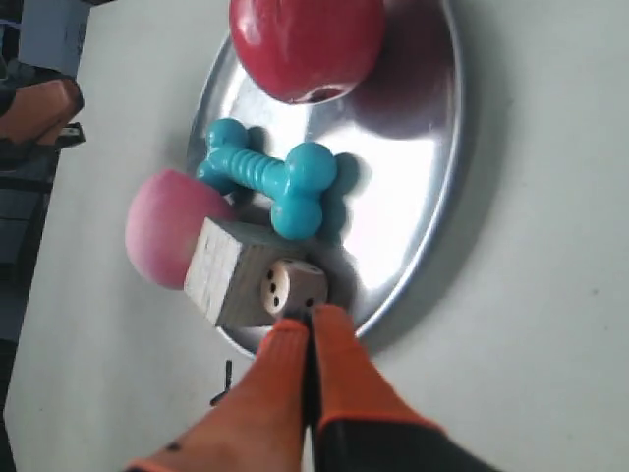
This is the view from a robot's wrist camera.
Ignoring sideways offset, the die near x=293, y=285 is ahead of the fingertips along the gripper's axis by 13.3cm.
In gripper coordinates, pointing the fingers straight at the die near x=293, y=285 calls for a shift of 0.9cm to the left and 5.6cm down.
